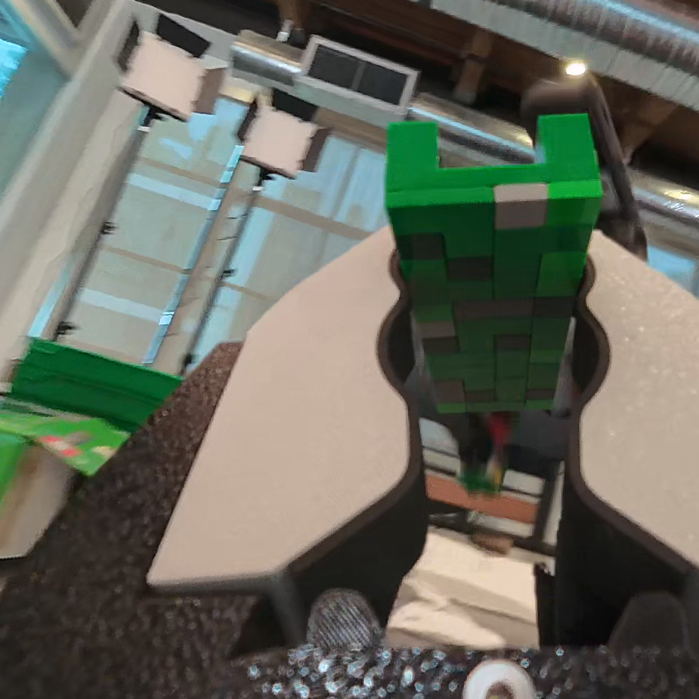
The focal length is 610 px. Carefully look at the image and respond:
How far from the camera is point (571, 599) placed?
25.4cm

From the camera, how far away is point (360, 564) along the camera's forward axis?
0.073 metres

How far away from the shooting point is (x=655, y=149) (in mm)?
4012

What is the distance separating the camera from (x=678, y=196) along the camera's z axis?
3672 millimetres

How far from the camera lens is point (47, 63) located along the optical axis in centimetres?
430.3

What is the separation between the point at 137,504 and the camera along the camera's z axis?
80 mm

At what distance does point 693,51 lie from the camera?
7.661 ft

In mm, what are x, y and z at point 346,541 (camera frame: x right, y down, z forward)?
(1, 20, 71)

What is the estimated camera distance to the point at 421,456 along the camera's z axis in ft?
0.253

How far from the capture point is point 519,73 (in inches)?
150.66

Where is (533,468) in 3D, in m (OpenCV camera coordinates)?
(0.175, 0.109, 0.553)
